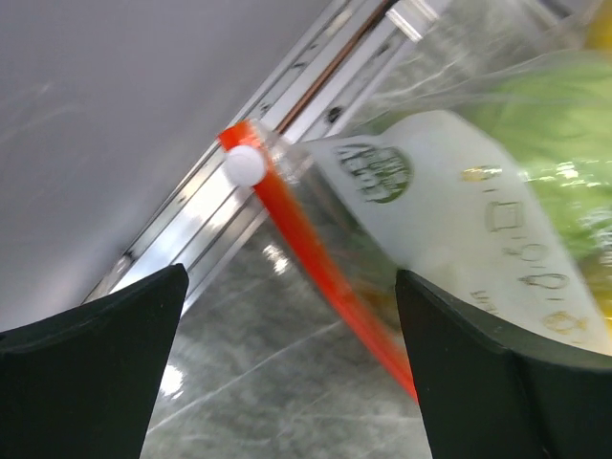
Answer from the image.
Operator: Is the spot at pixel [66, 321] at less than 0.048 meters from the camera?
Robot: No
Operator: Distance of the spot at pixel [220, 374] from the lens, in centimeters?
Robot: About 19.8 centimeters
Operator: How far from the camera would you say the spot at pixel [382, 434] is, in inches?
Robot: About 8.4 inches
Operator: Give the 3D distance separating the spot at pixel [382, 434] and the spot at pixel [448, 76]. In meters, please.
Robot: About 0.214 meters
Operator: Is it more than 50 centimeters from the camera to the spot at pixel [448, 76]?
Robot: No
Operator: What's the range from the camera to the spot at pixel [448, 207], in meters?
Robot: About 0.133 meters
